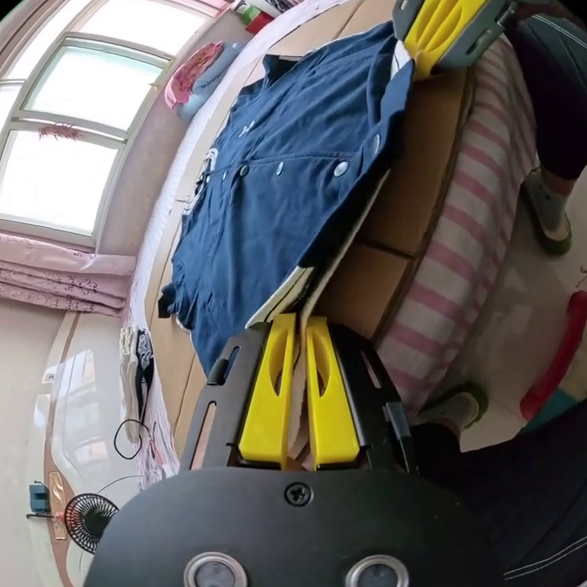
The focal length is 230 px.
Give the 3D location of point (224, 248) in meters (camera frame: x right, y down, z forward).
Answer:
(-0.140, -0.092, 0.454)

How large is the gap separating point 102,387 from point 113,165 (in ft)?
8.564

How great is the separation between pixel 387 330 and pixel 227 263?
308mm

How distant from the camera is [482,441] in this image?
21.04 inches

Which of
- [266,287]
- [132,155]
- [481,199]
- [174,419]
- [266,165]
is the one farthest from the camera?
[132,155]

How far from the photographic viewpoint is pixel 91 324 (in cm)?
198.4

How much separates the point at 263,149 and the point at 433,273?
0.405 m

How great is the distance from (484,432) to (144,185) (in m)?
3.493

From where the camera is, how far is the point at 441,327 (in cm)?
22.1

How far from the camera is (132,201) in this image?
2268mm

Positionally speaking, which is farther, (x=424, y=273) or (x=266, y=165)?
(x=266, y=165)

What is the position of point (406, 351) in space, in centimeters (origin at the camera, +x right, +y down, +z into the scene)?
(12.3, 6.0, 22.6)

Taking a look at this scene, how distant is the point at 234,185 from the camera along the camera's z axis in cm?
46.2

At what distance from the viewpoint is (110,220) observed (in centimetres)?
219.6

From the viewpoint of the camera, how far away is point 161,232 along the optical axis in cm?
146.7

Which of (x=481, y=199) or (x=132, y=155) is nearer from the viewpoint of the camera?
(x=481, y=199)

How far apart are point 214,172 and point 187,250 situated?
265 mm

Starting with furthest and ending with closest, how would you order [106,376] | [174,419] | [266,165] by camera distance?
[106,376] > [174,419] > [266,165]

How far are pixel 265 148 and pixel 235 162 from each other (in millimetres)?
114

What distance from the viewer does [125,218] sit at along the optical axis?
89.95 inches

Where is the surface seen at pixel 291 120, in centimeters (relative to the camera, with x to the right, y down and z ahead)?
(-0.3, -34.0, 38.4)

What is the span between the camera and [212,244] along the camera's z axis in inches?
21.18

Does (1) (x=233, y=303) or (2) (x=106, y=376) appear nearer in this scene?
(1) (x=233, y=303)
